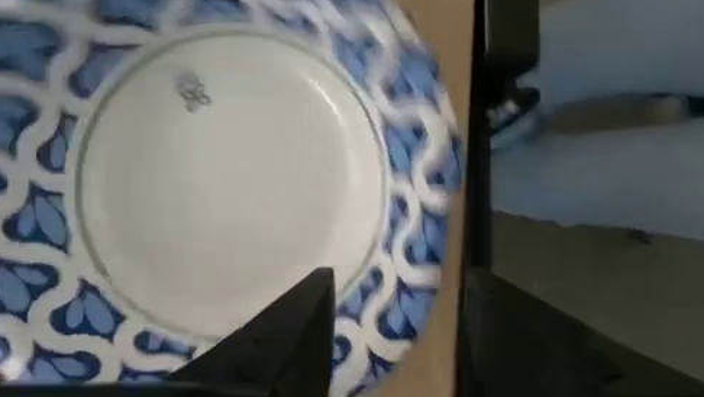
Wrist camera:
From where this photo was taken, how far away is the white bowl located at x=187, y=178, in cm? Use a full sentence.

The white bowl located at x=187, y=178 appears at a camera distance of 20.7 cm.

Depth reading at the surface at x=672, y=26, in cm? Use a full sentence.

The surface at x=672, y=26 is at a depth of 52.5 cm.

